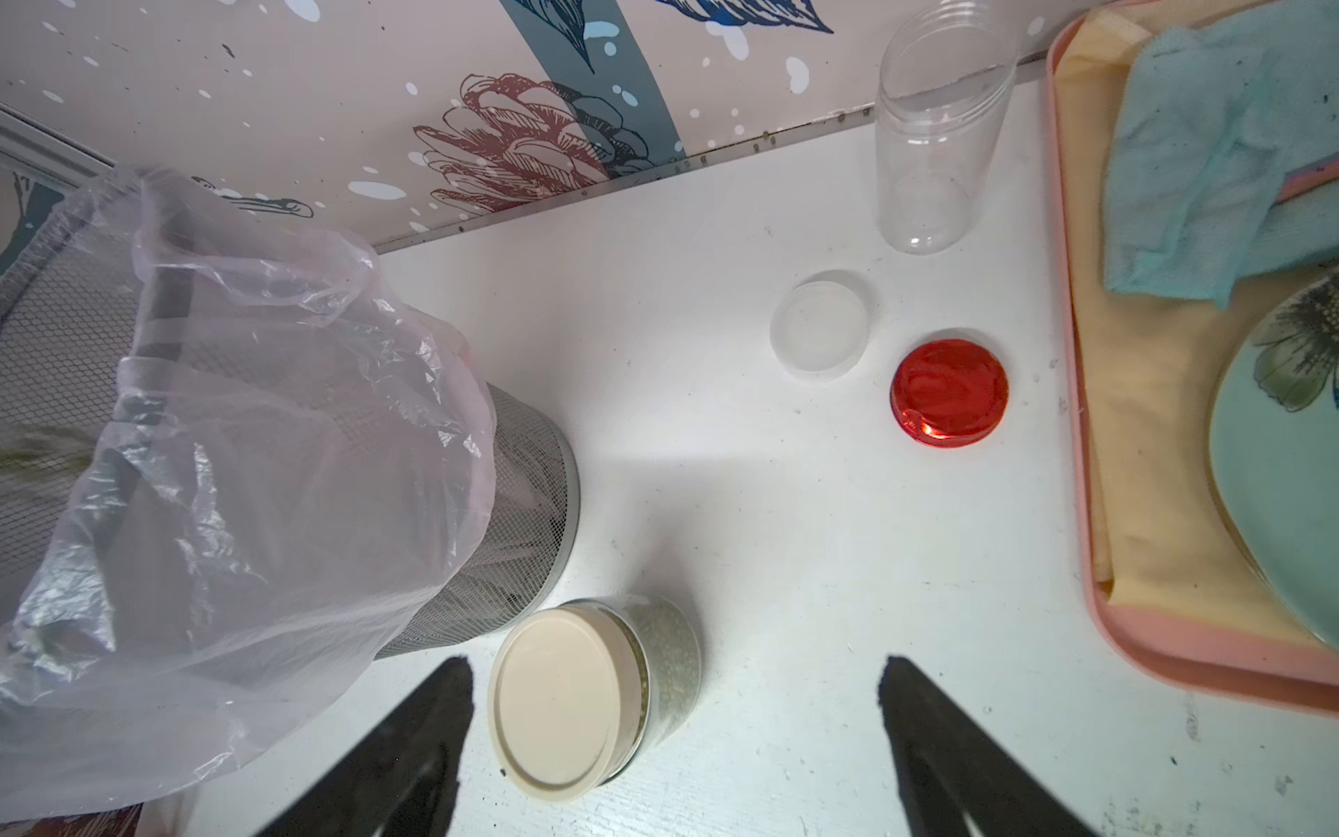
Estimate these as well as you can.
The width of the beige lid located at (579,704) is 8.2 cm.
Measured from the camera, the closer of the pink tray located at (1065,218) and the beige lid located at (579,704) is the beige lid.
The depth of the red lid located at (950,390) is 29.0 cm.
